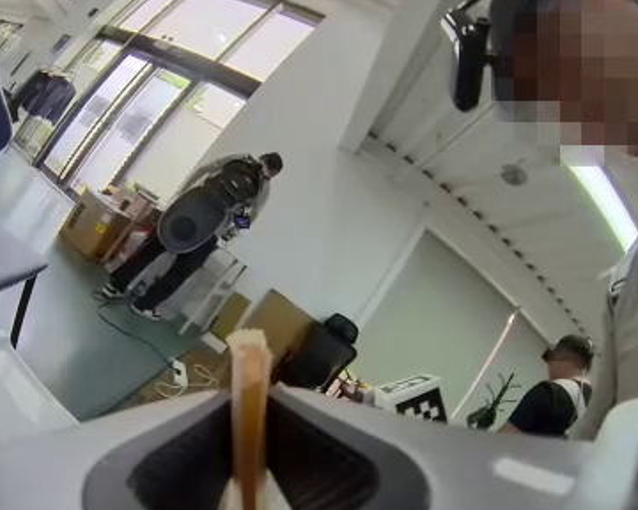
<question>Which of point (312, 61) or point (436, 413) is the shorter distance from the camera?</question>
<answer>Point (436, 413)</answer>
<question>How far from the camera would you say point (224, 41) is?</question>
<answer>10.1 ft</answer>
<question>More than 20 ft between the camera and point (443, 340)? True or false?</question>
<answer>False</answer>
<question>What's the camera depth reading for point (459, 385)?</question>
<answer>9.9 ft</answer>
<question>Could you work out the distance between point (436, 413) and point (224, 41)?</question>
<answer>14.7 ft</answer>
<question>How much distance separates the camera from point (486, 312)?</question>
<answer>10.2 ft</answer>
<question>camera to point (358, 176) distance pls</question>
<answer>9.3 ft</answer>
